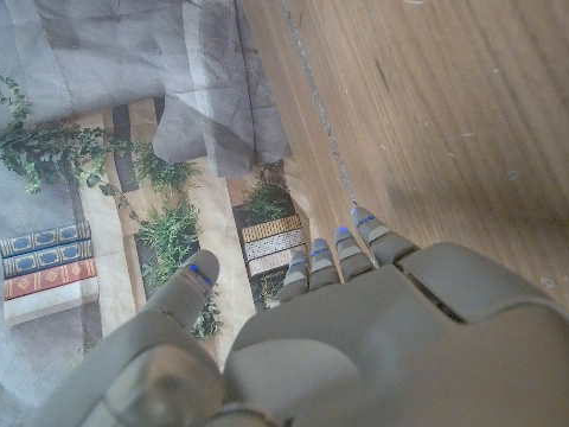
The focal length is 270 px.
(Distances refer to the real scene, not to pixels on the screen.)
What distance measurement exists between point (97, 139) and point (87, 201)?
112 mm

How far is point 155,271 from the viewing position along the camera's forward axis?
527 mm

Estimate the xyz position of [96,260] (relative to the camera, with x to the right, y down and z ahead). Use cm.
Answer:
(-33.7, 7.9, 52.2)

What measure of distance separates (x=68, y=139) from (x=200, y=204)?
0.268 metres

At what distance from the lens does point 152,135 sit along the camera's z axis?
568 mm

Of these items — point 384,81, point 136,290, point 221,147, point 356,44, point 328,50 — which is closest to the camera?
point 384,81

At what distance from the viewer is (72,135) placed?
1.822 feet

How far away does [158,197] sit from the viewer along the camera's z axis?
0.538m

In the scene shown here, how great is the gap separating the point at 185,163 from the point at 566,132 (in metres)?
0.552

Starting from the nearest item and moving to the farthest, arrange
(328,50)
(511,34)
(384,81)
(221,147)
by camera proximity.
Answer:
1. (511,34)
2. (384,81)
3. (328,50)
4. (221,147)

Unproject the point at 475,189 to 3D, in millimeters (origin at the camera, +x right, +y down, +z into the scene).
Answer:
(98, -11, 126)

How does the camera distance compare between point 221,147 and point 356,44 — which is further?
point 221,147

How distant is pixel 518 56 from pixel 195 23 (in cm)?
67.9

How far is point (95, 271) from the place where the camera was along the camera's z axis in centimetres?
51.8

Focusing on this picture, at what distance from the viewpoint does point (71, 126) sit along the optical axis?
0.567 metres

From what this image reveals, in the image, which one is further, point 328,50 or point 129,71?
point 129,71

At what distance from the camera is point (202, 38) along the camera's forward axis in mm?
610

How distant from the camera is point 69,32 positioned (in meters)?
0.600

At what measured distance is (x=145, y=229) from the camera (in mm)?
534

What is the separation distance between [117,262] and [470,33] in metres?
0.585

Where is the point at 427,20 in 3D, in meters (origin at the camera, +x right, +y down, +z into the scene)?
(0.071, -0.088, 0.126)

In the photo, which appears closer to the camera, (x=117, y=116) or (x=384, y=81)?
(x=384, y=81)

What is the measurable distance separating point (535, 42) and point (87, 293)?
0.635 meters
